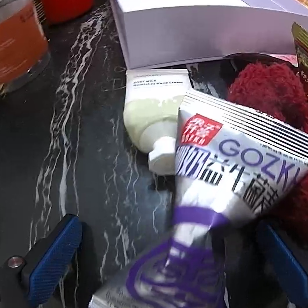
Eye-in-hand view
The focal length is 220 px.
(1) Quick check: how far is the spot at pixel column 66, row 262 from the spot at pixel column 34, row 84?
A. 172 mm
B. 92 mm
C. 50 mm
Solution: A
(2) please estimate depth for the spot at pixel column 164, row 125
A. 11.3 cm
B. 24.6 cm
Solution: A
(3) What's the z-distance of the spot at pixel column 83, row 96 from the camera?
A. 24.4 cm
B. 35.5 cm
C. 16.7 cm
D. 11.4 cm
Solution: C
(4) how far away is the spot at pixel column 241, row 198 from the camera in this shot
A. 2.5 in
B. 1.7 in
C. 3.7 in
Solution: A
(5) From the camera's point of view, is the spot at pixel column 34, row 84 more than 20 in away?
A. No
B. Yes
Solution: A
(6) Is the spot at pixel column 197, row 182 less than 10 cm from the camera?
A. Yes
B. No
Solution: A
